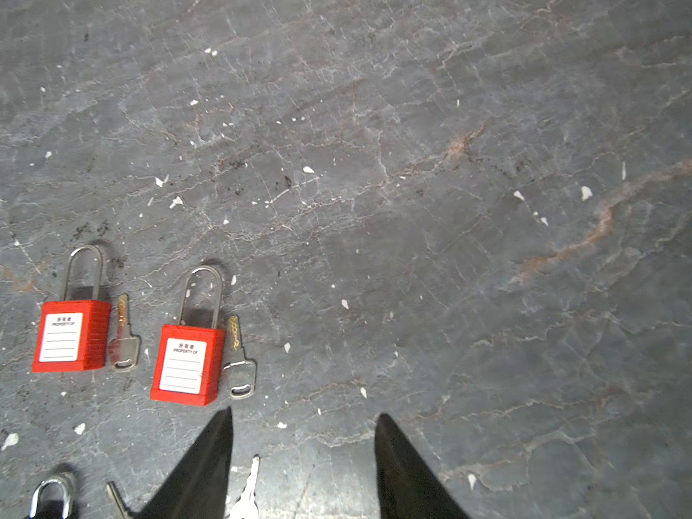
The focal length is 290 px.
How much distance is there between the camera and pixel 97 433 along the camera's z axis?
180 mm

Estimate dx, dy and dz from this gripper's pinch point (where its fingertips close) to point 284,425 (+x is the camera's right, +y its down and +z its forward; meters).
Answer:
(-0.027, 0.054, 0.100)

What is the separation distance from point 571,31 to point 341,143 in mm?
219

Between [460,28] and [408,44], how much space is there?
49 millimetres

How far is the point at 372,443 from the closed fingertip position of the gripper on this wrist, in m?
0.12

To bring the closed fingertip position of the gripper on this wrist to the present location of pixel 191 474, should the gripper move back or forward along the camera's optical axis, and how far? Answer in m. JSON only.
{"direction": "back", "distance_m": 0.033}

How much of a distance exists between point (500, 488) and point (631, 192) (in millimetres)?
218

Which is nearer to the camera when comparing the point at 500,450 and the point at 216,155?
the point at 500,450

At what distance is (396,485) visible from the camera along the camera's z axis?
7.5 cm

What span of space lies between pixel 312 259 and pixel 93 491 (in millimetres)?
210

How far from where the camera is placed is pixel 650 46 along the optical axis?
0.28 m

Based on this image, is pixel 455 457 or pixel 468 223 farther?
pixel 468 223

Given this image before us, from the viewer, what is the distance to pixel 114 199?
0.22 meters

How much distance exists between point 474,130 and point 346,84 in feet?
0.37

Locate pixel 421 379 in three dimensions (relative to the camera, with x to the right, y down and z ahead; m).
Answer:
(0.048, 0.076, 0.208)

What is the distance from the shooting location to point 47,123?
9.06 inches

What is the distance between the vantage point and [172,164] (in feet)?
0.75

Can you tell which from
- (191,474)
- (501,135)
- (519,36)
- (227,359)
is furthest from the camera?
(519,36)

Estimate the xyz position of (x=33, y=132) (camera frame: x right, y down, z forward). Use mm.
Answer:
(-287, -110, 227)

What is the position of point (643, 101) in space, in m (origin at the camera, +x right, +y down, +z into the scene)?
(0.229, -0.116, 0.270)

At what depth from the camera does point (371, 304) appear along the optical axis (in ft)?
0.71

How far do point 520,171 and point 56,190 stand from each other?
1.256 ft

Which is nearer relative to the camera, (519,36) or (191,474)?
(191,474)

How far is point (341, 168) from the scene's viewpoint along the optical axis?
23.9cm

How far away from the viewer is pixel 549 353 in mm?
219

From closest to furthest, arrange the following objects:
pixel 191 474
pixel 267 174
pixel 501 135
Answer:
1. pixel 191 474
2. pixel 267 174
3. pixel 501 135

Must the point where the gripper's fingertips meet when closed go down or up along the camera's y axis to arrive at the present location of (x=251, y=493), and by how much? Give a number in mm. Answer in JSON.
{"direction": "down", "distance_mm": 92}
